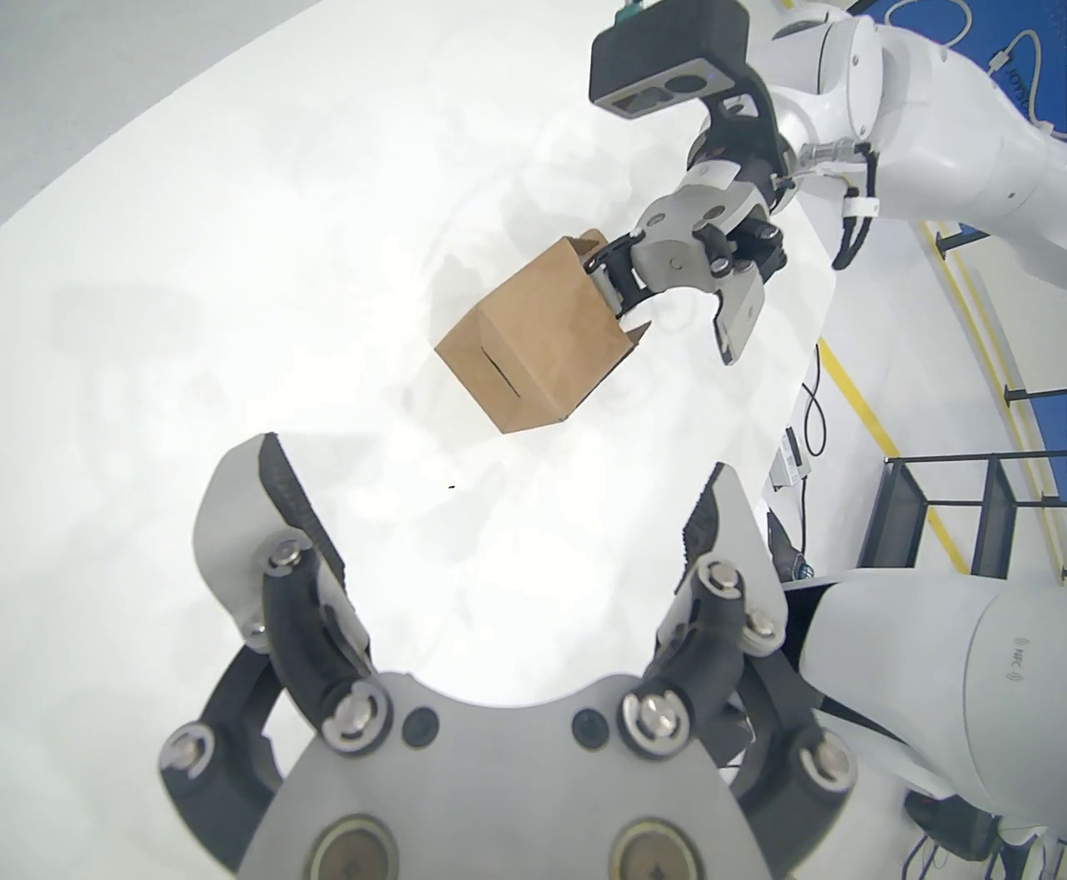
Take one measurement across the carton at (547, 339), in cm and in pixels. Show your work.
True span: about 11.1 cm
Endpoints: (473, 399), (602, 296)
Span in pixels = sqrt((602 - 473)^2 + (399 - 296)^2) = 165 px
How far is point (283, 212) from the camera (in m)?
0.241
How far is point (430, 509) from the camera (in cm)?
27.3
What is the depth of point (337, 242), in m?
0.255
